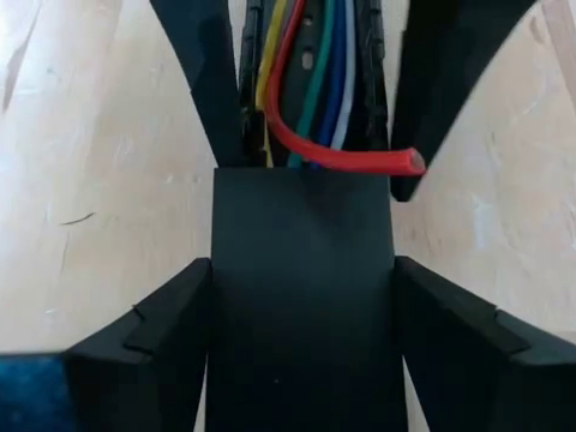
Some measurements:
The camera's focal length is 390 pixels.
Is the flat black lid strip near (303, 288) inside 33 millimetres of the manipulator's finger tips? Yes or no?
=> Yes.
